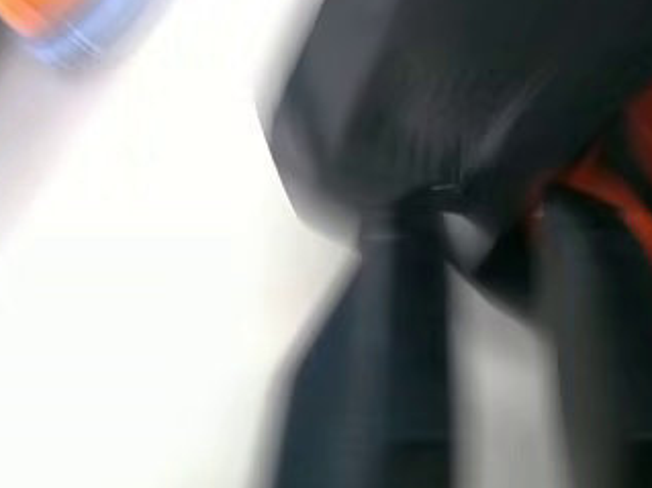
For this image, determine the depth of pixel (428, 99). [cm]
9 cm

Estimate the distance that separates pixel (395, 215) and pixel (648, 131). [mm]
46 mm

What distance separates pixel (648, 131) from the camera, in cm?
11 cm

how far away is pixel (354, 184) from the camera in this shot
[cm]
10 cm

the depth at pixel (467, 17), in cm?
8 cm

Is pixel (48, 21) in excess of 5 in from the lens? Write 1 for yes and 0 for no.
1

